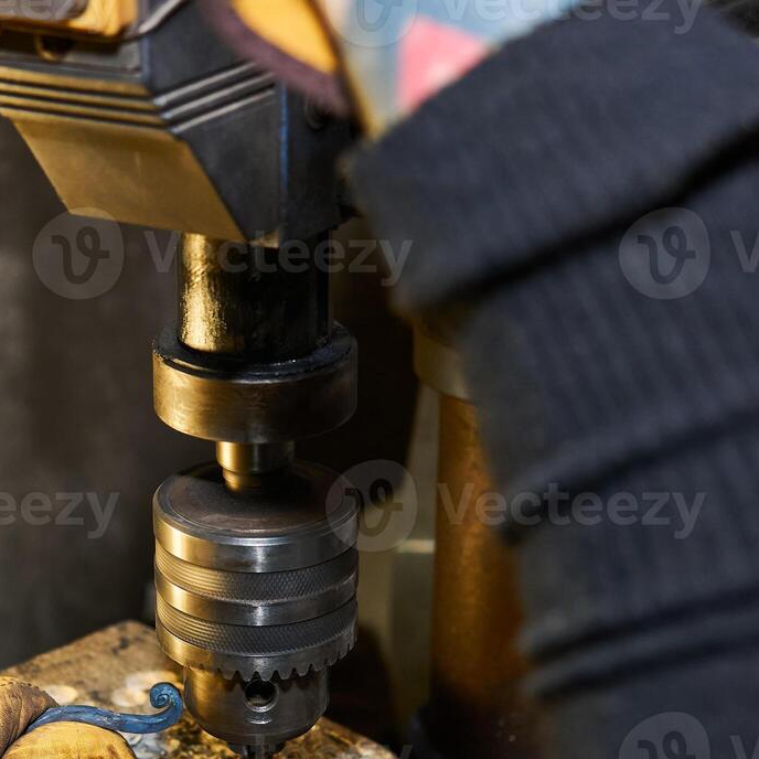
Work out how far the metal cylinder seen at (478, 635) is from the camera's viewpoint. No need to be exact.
Approx. 704 millimeters
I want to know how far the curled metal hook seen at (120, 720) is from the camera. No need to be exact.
Approx. 621 millimeters
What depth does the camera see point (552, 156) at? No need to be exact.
Approx. 404 millimeters
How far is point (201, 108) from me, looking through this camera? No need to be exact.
Approx. 473 millimeters
